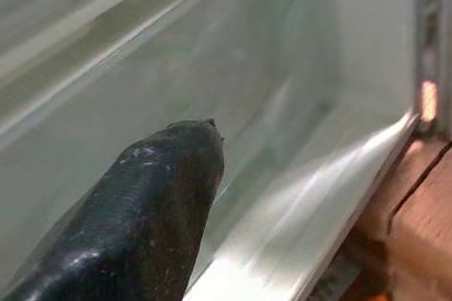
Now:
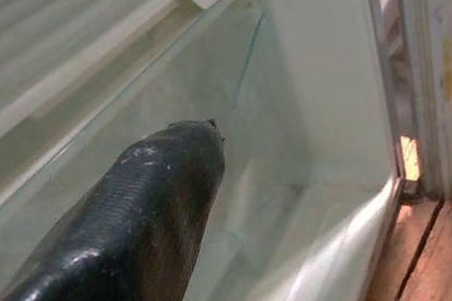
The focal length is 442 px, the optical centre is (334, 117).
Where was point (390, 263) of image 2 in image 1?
[393, 184]
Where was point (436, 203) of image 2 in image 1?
[444, 144]
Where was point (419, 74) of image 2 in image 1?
[446, 21]
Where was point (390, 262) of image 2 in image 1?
[393, 184]
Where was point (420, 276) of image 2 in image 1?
[417, 199]
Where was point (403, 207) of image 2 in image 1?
[414, 142]
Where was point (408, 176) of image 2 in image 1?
[424, 117]
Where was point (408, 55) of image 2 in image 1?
[439, 2]
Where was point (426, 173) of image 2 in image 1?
[440, 115]
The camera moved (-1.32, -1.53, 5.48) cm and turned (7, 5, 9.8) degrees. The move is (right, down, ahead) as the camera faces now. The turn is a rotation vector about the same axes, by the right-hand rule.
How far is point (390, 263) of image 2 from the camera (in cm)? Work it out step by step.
Same point in image 1: (393, 184)
Lens distortion: small
Without the rotation = (393, 184) rotated by (-7, -5, -9.8) degrees = (371, 231)
Shift in y = 231 - 263 = -32 px
Pixels from centre = 231 - 117 = 114 px
Depth = (focal length × move down - pixels from centre × move ahead) / shift = (442 × (-1.53) - 114 × 5.48) / (-32) = (-676.26 - 624.72) / (-32) = -1300.98 / (-32) = 40.7 cm
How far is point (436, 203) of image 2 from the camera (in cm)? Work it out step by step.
Same point in image 1: (444, 144)
Lens distortion: small
Without the rotation = (444, 144) rotated by (-7, -5, -9.8) degrees = (413, 182)
Shift in x = 413 - 436 = -23 px
Pixels from centre = 413 - 334 = 79 px
Depth = (focal length × move right - pixels from centre × move ahead) / shift = (442 × (-1.32) - 79 × 5.48) / (-23) = (-583.44 - 432.92) / (-23) = -1016.36 / (-23) = 44.2 cm
